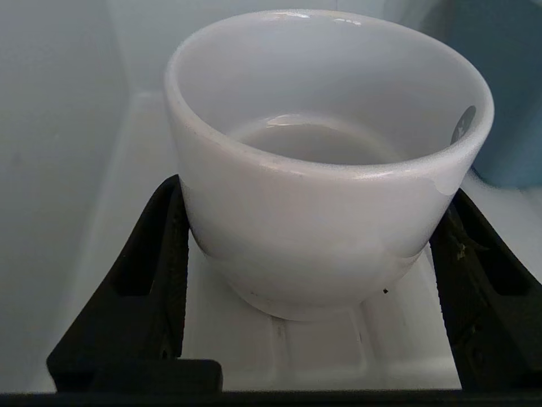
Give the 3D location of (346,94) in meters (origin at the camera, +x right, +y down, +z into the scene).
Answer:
(0.027, -0.039, 0.128)

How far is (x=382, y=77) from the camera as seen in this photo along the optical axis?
0.119 m

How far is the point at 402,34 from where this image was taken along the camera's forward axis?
0.361 ft

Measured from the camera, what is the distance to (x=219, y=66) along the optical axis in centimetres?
11.2

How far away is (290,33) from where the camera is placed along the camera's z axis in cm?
11.6

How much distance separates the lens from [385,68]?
0.383 feet

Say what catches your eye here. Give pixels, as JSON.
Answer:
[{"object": "empty cup", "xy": [326, 164]}]

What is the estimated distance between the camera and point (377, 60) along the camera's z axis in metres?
0.116

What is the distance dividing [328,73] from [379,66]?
17 millimetres

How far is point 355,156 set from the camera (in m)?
0.131

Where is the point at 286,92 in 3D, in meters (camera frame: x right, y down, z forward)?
(0.005, -0.039, 0.129)

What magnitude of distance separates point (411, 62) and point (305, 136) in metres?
0.043

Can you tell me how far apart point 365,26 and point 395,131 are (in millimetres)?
35

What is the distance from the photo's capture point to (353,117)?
5.21 inches

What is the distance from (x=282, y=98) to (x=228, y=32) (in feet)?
0.100
